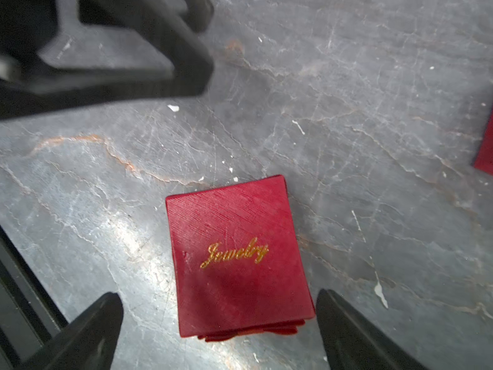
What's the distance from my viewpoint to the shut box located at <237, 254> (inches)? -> 5.3 inches
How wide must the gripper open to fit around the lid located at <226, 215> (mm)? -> 82 millimetres
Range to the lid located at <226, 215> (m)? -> 0.141 metres
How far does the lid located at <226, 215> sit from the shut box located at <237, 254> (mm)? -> 24 millimetres
